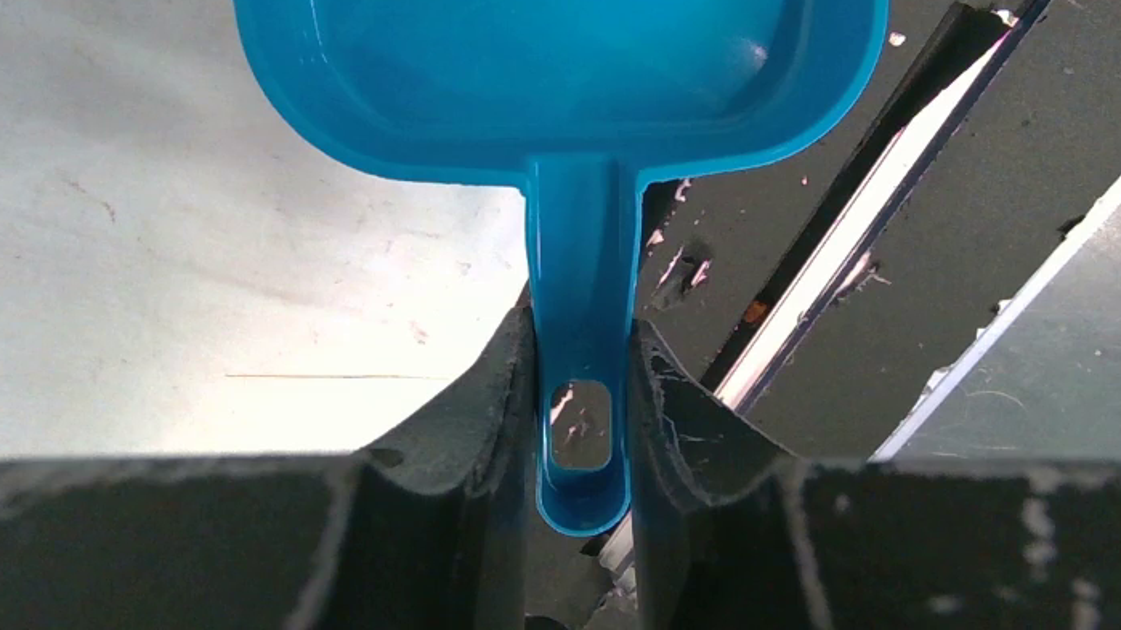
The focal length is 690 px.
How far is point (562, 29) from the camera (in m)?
0.13
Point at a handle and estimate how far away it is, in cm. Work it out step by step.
Pixel: (581, 189)
Edges: (571, 534), (585, 157)
Size in pixels = sqrt((585 - 571)^2 + (534 - 157)^2) = 377 px
Real size ≈ 7.3 cm
Distance from the camera = focal length * real size / size in pixels = 690 * 7.3 / 377 = 13.4 cm
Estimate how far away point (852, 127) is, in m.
0.19
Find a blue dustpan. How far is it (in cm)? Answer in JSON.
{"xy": [571, 29], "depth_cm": 13.2}
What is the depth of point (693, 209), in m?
0.20
